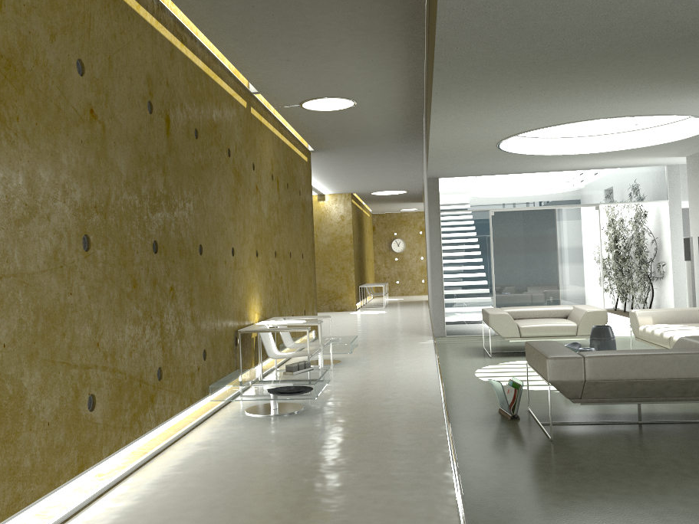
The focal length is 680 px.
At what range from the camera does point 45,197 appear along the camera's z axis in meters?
3.42

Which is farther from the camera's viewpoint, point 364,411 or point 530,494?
point 364,411

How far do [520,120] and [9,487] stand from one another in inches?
228

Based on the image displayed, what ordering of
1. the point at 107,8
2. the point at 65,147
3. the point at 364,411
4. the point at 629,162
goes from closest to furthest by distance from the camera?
the point at 65,147 < the point at 107,8 < the point at 364,411 < the point at 629,162

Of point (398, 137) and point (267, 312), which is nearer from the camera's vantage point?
point (267, 312)

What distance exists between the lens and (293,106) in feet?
28.1

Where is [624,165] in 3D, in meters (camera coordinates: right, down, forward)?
(4.43, -1.57, 10.99)

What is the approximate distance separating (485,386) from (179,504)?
3.85 m

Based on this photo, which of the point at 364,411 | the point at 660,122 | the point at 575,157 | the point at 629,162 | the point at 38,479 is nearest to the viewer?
the point at 38,479

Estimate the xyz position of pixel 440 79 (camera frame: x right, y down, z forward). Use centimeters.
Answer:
(72, -144, 535)

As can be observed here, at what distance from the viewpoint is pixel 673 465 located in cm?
406

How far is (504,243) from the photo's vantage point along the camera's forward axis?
450 inches

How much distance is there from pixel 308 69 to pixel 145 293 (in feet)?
11.0

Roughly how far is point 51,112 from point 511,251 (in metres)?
8.99

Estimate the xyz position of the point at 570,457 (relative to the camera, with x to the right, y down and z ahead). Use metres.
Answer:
(1.38, 1.22, 4.29)

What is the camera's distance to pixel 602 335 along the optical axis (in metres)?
7.12

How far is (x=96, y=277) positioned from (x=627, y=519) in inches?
121

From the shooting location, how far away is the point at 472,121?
702 cm

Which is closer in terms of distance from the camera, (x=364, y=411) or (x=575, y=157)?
(x=364, y=411)

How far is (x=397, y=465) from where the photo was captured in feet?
14.0

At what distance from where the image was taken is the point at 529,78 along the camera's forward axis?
544 cm

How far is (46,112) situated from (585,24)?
3.20m

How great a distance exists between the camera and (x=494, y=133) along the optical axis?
776cm
